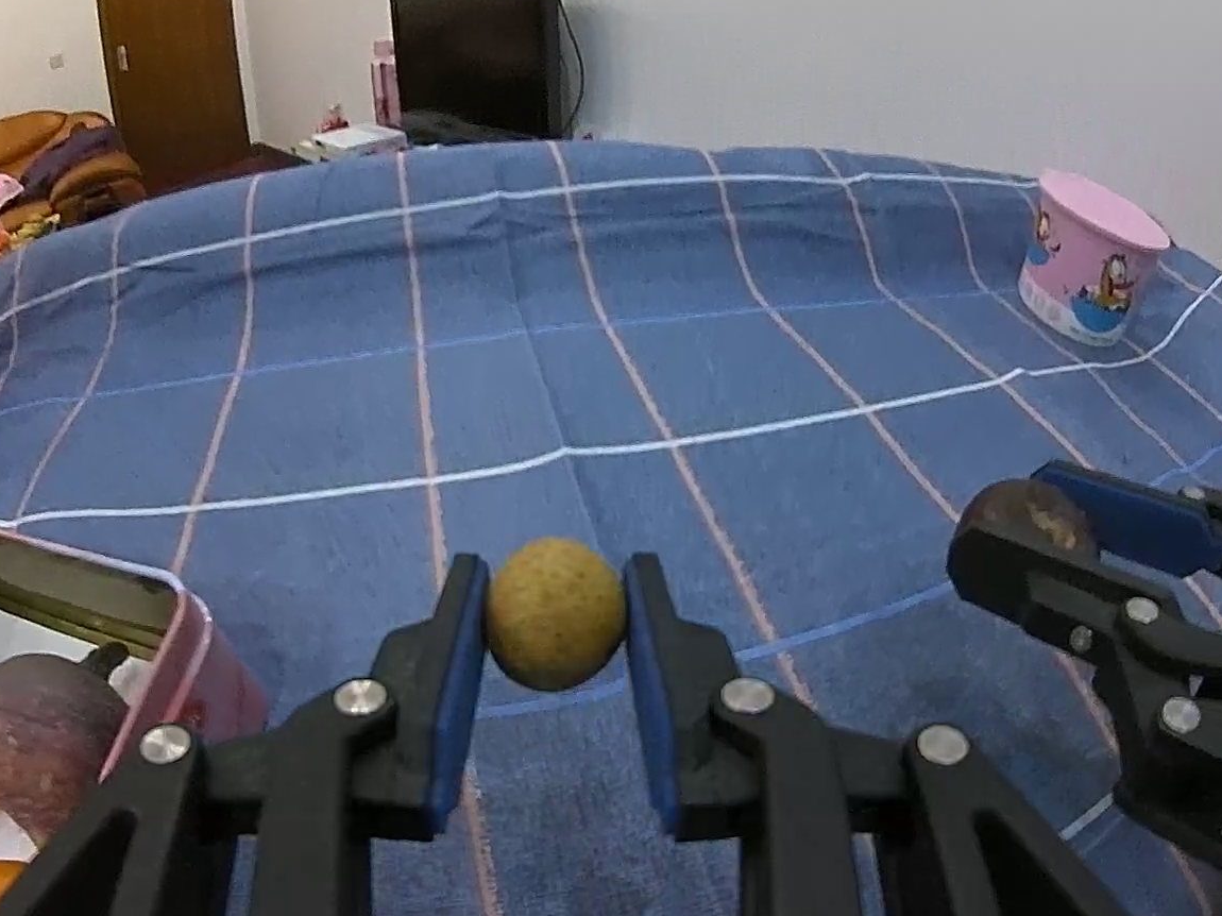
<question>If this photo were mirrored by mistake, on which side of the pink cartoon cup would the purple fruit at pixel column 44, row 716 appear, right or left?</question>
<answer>right</answer>
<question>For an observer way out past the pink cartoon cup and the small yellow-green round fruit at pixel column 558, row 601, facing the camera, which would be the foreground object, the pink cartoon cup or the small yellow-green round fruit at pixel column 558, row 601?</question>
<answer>the pink cartoon cup</answer>
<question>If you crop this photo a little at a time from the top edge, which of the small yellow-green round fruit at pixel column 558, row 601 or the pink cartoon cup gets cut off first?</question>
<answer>the pink cartoon cup</answer>
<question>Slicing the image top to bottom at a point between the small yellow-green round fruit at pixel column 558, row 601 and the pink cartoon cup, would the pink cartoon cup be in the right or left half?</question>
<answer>right</answer>
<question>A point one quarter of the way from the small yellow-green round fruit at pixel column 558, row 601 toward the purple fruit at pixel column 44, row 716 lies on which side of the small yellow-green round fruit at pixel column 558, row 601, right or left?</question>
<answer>left</answer>
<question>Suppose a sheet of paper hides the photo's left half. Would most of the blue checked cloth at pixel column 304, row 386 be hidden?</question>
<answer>yes</answer>
